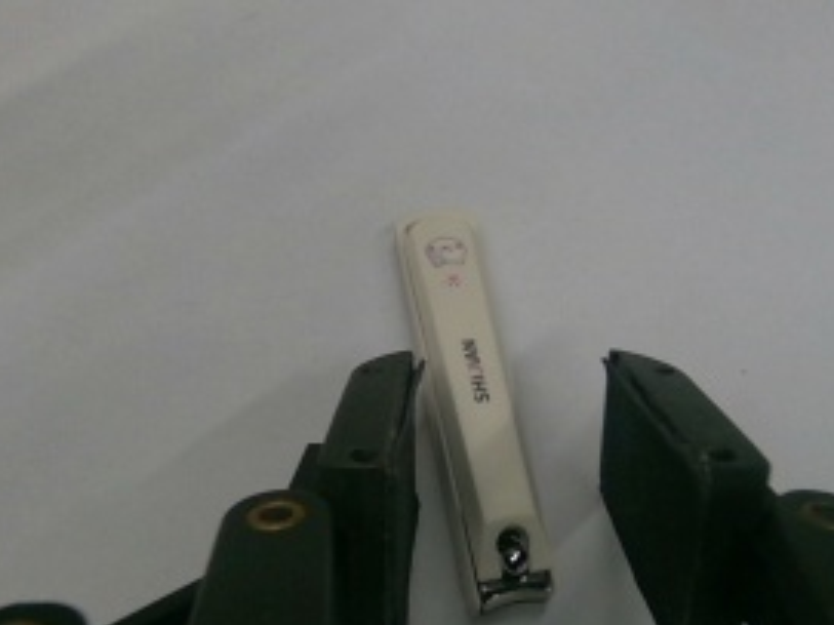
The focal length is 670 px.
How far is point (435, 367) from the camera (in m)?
0.11
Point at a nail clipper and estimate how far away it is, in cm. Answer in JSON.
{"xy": [475, 407], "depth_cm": 10.4}
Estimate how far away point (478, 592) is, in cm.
9.8
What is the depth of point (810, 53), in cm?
15.8
